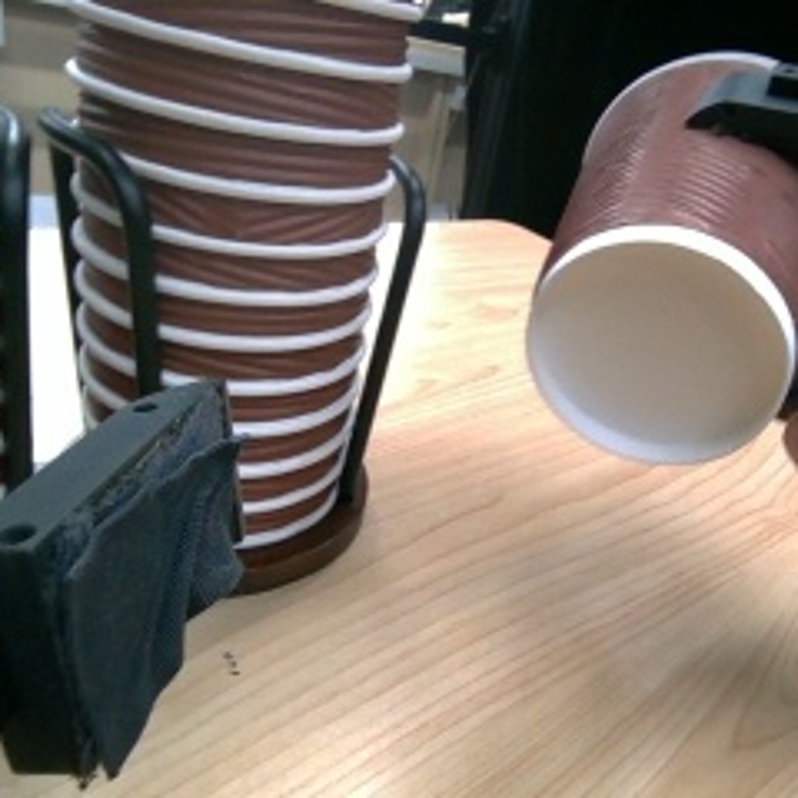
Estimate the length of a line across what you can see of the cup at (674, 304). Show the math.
Physical size ≈ 11.4 cm
Opposite edges: (621, 455), (763, 58)
Size in the image = √((763 - 621)² + (455 - 58)²) = 422 px
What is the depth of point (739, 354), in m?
0.15
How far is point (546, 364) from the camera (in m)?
0.17
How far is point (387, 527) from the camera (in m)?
0.27
